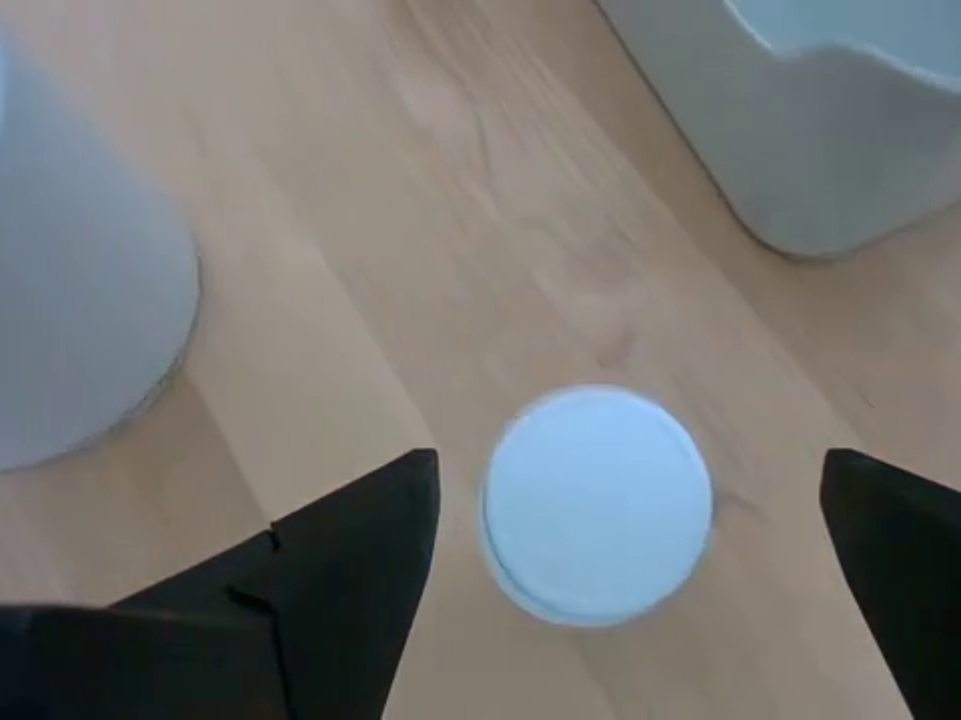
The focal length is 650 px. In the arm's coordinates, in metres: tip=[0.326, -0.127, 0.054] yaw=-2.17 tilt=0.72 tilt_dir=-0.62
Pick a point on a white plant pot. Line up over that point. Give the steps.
White plant pot: pixel (43, 301)
Going straight down, the gripper lands at: (603, 518)
Gap right in the picture ~ -0.118 m
Gap up in the picture ~ 0.036 m
Picture right, in the arm's axes = (cos(yaw), sin(yaw)) = (cos(-2.17), sin(-2.17)) = (-0.564, -0.826)
Picture up, in the arm's axes = (-sin(yaw), cos(yaw)) = (0.826, -0.564)
Move = gap right * picture right + gap up * picture up = -0.118 * (-0.564, -0.826) + 0.036 * (0.826, -0.564) = (0.096, 0.077) m
New position = tip + move = (0.326, -0.127) + (0.096, 0.077) = (0.422, -0.050) m
Length of the move = sqrt(0.096**2 + 0.077**2) = 0.123 m
Already lined up (within 0.02 m)? 0.123 >= 0.02, so no
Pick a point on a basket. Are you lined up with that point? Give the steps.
Basket: pixel (923, 101)
Going straight down, the gripper lands at: (603, 518)
Gap right in the picture ~ 0.059 m
Gap up in the picture ~ 0.071 m
Picture right, in the arm's axes = (cos(yaw), sin(yaw)) = (cos(-2.17), sin(-2.17)) = (-0.564, -0.826)
Picture up, in the arm's axes = (-sin(yaw), cos(yaw)) = (0.826, -0.564)
Move = gap right * picture right + gap up * picture up = 0.059 * (-0.564, -0.826) + 0.071 * (0.826, -0.564) = (0.025, -0.089) m
New position = tip + move = (0.326, -0.127) + (0.025, -0.089) = (0.351, -0.216) m
Length of the move = sqrt(0.025**2 + (-0.089)**2) = 0.092 m
Lined up (within 0.02 m)? 0.092 >= 0.02, so no
